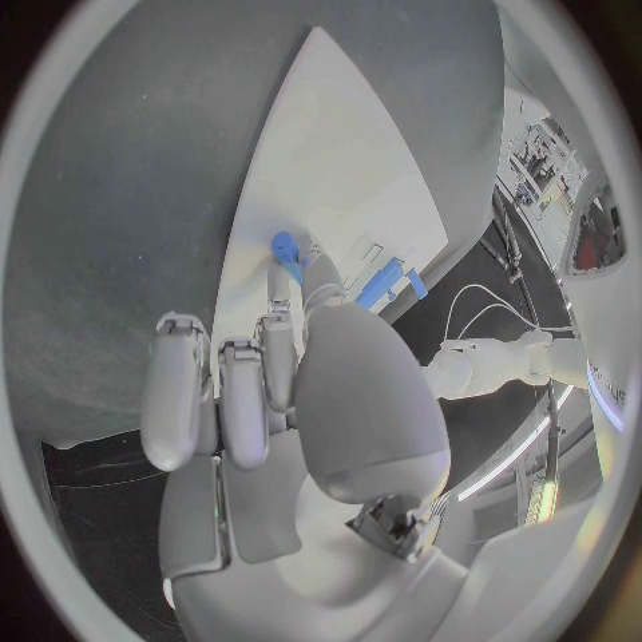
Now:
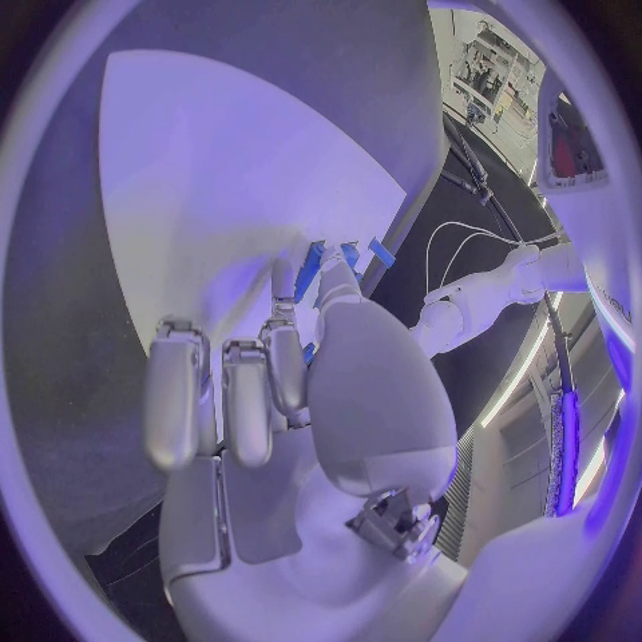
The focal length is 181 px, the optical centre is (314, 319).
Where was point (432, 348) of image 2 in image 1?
[438, 390]
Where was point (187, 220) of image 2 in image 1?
[324, 173]
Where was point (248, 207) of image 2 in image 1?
[356, 191]
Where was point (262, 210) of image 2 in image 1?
[362, 198]
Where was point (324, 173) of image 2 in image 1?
[403, 195]
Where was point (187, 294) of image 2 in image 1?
[294, 226]
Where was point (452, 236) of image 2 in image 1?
[478, 298]
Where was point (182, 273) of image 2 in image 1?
[301, 207]
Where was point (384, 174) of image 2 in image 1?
[438, 216]
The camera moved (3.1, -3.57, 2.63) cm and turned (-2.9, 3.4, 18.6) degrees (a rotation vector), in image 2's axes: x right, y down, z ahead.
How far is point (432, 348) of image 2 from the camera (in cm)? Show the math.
Match in image 1: (438, 390)
Lens distortion: too large to triangulate
Estimated depth ≈ 31.8 cm
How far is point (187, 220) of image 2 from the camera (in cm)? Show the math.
Match in image 1: (324, 173)
Lens distortion: too large to triangulate
Estimated depth ≈ 6.0 cm
